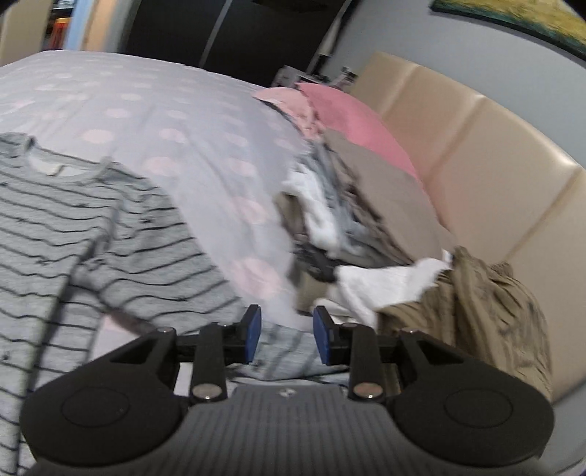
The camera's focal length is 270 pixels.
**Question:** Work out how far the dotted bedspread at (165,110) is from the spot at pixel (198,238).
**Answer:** around 0.507 m

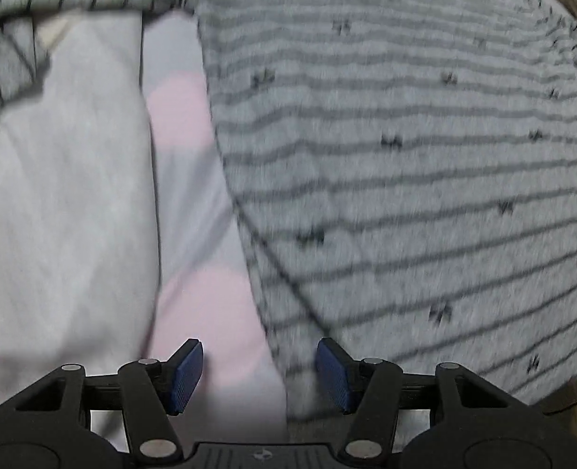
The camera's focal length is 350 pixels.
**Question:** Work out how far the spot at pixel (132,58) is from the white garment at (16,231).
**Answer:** around 0.127 m

